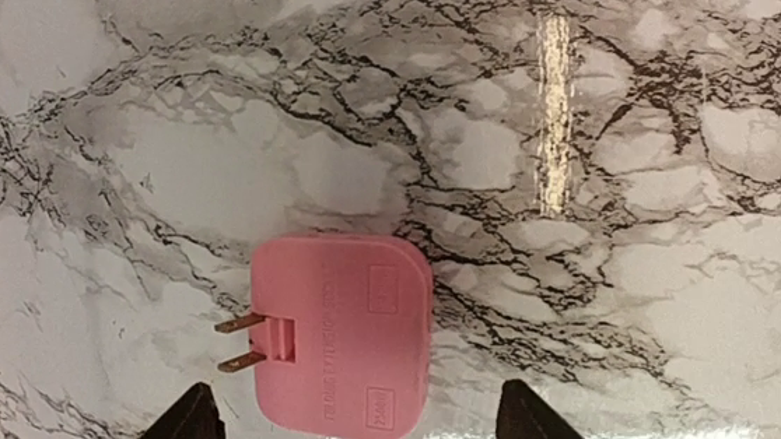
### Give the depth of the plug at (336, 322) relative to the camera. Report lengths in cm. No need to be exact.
13

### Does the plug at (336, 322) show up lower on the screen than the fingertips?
no

